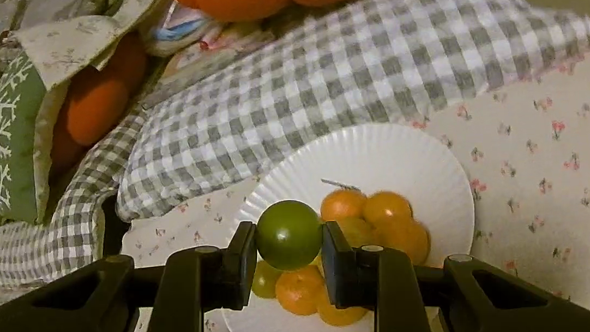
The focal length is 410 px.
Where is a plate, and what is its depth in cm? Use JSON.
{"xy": [401, 149], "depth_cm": 31.7}
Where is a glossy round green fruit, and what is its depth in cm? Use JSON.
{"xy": [290, 234], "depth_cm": 13.4}
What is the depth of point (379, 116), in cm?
38.9
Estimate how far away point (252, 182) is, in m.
0.44
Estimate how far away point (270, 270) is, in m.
0.29
